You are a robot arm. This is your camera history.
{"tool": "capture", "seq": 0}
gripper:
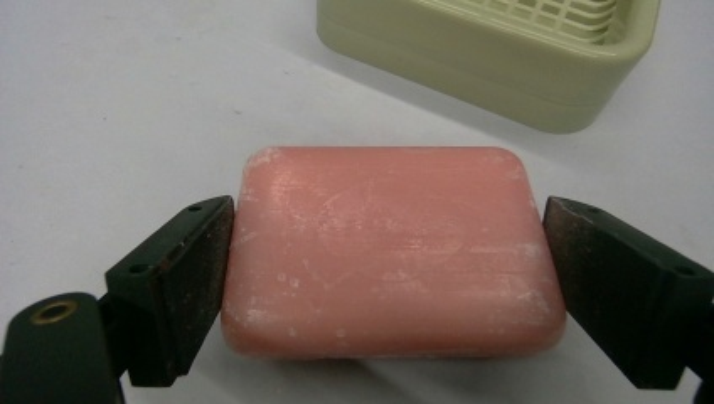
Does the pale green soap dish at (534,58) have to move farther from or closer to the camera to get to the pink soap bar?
Closer
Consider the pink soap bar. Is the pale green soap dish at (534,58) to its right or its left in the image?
Right
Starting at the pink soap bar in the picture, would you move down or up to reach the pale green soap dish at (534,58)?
Up
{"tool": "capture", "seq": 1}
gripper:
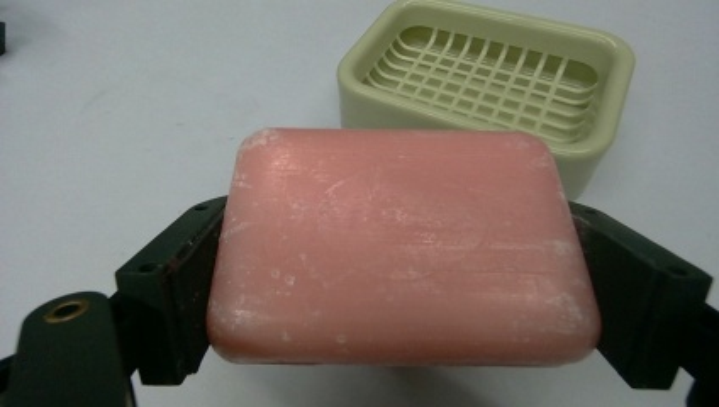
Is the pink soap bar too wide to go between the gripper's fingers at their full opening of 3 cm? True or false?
True
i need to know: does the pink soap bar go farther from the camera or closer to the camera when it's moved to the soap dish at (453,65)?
Farther
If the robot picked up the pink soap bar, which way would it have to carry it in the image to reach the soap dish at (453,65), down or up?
Up
